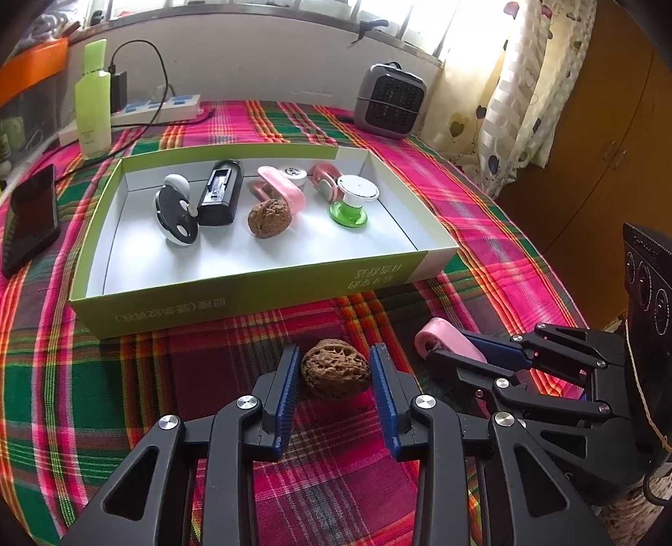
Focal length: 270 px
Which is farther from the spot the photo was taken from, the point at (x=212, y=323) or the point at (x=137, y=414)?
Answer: The point at (x=212, y=323) is farther.
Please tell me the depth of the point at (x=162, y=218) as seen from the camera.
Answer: Close to 5.1 inches.
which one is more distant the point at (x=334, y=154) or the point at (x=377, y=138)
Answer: The point at (x=377, y=138), by depth.
